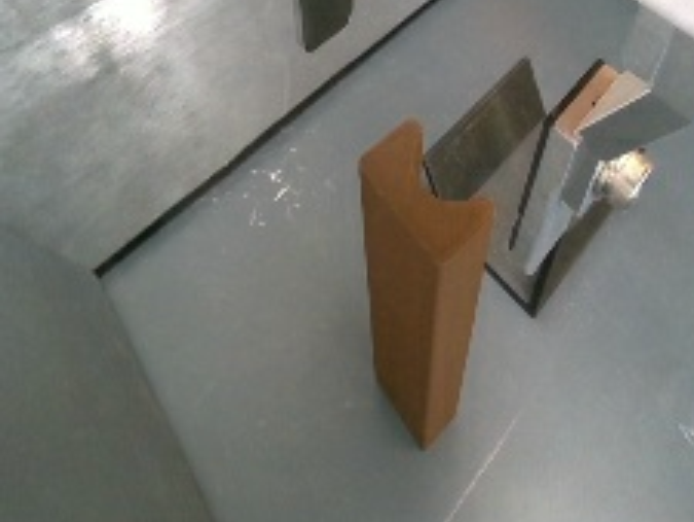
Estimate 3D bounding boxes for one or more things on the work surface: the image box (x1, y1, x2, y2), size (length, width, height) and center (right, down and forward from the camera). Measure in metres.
1. brown wooden block: [361, 120, 494, 448], [0.049, 0.030, 0.150], [0.035, 0.018, 0.238] m

